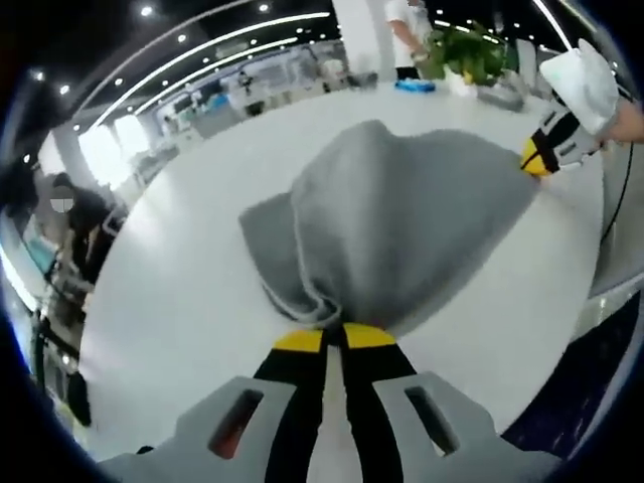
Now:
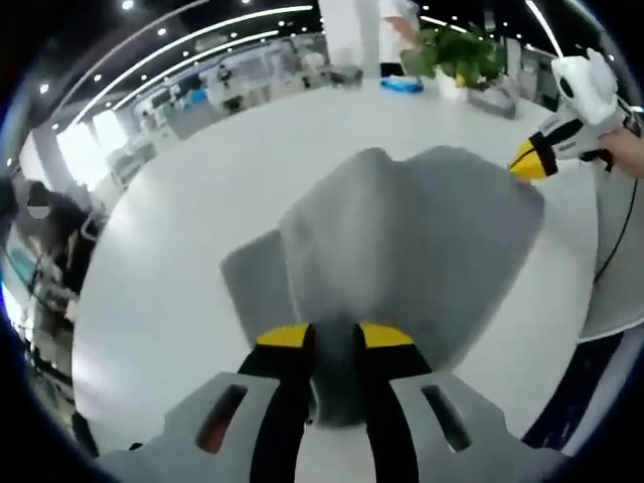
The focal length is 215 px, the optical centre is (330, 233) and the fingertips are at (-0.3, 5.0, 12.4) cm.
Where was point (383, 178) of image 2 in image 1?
[382, 147]
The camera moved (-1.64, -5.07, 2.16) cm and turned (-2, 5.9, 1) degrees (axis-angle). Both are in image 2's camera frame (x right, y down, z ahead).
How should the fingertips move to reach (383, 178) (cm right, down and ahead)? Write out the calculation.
Match in image 1: (382, 147)
Lens distortion: too large to triangulate
Depth by eye ≈ 17.1 cm
Right of the camera ≈ 4.5 cm
Down from the camera ≈ -4.6 cm
From the fingertips = (right, down, depth) − fingertips = (4.5, -4.6, 17.1) − (-0.3, 5.0, 12.4) = (4.8, -9.6, 4.7) cm
Between the fingers? no
